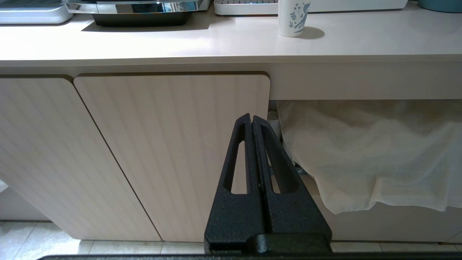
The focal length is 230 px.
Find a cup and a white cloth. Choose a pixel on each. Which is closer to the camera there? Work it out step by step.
Cup: at (296, 21), depth: about 46.7 cm
White cloth: at (376, 148), depth: about 73.1 cm
Compare the depths: 46.7 < 73.1
Closer: cup
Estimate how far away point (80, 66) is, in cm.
46.4
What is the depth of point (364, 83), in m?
0.470
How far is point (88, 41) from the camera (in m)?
0.506
